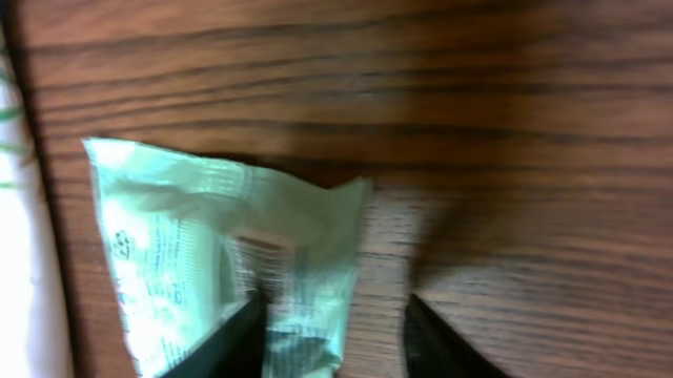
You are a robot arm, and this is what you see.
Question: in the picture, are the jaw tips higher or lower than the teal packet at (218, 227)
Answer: lower

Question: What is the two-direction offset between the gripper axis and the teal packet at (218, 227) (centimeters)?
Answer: left: 3.2 and up: 2.1

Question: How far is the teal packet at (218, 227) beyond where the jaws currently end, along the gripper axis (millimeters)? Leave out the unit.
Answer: 10

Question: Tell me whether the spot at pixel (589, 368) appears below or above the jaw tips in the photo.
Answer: below

